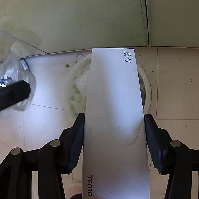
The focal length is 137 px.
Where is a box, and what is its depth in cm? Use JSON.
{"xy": [115, 125], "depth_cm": 10.5}
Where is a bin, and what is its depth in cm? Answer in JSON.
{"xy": [77, 88], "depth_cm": 43.8}
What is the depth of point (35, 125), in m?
0.481
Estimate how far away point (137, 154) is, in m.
0.091
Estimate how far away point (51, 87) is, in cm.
47.0
